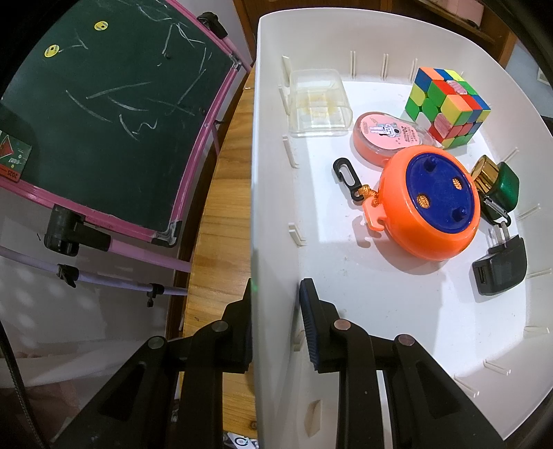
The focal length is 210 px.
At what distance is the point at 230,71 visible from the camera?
413 millimetres

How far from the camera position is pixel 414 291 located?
117 millimetres

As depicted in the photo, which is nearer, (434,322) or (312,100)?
(434,322)

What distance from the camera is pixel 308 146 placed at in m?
0.160

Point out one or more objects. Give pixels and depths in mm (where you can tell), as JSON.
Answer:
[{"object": "pink tape dispenser", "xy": [386, 134], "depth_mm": 133}, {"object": "colour cube", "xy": [446, 106]}, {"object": "black plug adapter", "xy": [501, 269]}, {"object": "clear plastic box", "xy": [317, 100]}]

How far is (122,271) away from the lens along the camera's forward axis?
549 mm

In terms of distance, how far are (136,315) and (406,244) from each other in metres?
0.798

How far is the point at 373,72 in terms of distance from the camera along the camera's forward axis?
0.166m

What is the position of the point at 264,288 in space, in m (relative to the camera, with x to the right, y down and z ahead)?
(-0.004, 0.018, 0.064)

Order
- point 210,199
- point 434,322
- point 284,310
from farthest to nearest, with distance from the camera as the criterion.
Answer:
point 210,199 > point 434,322 > point 284,310

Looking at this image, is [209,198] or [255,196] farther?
[209,198]

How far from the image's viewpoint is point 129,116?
0.236 metres

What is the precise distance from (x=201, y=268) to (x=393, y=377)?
13.8 centimetres

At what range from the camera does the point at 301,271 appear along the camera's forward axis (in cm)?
13.4

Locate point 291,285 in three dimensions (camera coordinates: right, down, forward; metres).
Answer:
(0.007, 0.028, 0.105)

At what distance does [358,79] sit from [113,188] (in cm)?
34.4

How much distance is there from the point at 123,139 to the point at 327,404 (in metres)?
0.389

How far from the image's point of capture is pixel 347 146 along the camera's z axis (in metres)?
0.155
